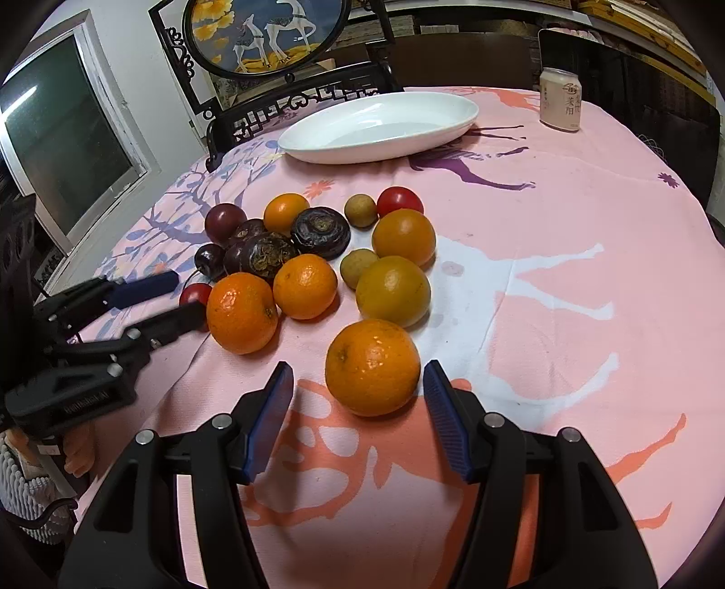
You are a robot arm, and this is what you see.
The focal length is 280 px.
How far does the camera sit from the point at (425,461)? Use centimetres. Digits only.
10.0
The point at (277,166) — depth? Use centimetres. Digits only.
31.9
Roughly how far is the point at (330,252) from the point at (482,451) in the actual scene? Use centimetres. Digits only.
15.0
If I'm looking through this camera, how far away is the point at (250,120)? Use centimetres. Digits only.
44.8
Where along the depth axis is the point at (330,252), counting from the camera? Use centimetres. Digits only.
18.4
